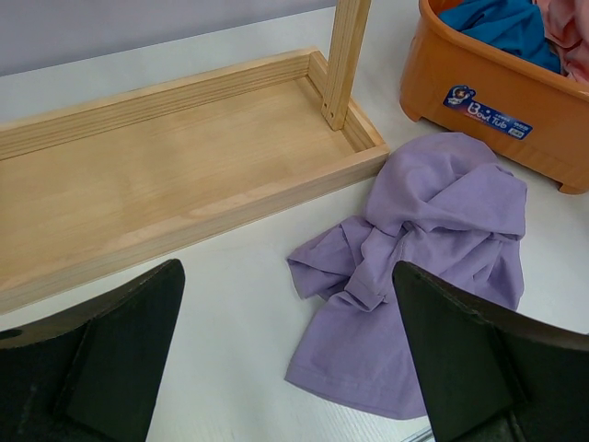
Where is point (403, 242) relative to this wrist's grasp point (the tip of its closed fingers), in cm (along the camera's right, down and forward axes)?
(12.1, 0.1, 24.6)

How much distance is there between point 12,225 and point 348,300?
1.408 ft

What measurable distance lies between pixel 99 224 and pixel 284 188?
9.58 inches

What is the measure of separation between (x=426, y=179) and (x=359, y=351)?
212mm

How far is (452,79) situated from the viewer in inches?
18.97

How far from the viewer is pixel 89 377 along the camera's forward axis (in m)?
0.080

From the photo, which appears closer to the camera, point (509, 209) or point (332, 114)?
point (509, 209)

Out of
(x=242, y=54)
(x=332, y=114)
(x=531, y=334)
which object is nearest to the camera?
(x=531, y=334)

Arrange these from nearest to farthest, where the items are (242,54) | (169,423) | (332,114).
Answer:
1. (169,423)
2. (332,114)
3. (242,54)

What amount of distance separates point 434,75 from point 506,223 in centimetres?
23.5

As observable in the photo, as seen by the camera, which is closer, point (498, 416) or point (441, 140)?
point (498, 416)

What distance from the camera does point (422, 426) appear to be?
38.1 cm

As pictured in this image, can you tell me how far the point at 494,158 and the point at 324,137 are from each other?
0.824 feet

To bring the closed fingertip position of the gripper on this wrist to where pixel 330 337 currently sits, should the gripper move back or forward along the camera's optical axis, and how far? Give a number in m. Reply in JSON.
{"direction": "forward", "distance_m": 0.254}

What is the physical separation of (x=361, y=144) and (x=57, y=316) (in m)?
0.481

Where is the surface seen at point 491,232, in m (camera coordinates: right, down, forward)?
(0.224, 0.009, 0.406)

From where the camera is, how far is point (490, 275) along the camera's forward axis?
440 millimetres

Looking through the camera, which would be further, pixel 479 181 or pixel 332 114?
pixel 332 114

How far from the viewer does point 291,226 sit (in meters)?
0.481

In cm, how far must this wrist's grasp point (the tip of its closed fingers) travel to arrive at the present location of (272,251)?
31.5

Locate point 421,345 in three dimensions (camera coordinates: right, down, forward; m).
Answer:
(0.042, 0.041, 0.121)

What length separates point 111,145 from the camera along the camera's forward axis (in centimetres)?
51.7

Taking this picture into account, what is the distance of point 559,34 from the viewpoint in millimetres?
477

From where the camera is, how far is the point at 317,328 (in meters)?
0.411

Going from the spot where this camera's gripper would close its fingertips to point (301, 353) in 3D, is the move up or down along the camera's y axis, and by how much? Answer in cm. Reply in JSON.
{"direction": "down", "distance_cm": 12.6}

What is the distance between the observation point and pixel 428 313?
0.114 metres

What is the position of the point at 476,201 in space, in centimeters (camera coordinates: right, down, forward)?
(19.9, -2.6, 39.3)
